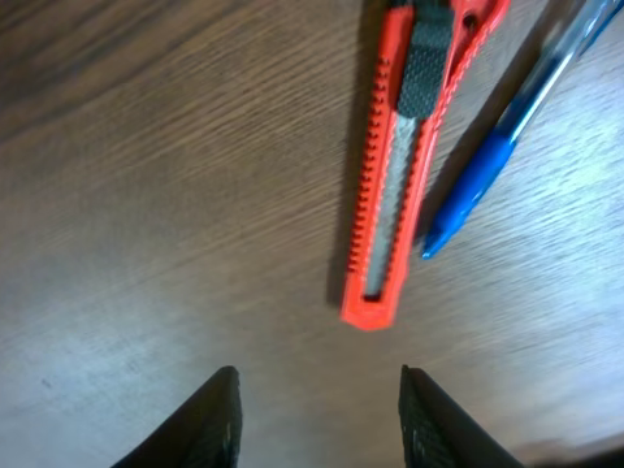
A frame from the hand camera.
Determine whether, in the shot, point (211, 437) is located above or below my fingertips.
Below.
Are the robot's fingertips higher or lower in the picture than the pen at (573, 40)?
Lower.
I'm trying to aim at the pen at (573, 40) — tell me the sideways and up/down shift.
85 mm to the right, then 71 mm up.
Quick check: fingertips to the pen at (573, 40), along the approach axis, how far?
86 mm.
